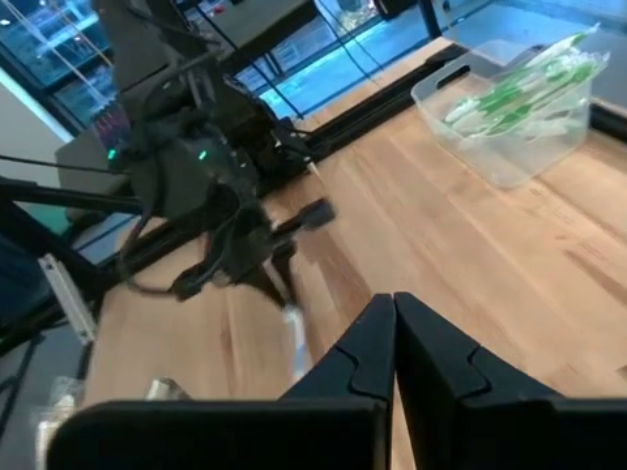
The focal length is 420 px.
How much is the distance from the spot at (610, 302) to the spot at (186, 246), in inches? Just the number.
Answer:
24.5
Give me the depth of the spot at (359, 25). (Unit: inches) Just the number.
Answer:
139.5
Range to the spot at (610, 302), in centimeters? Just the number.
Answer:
32.2
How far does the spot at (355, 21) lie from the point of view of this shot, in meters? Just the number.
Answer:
3.518
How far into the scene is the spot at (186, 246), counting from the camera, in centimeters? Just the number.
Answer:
74.0
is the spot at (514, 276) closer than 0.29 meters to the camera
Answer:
nope
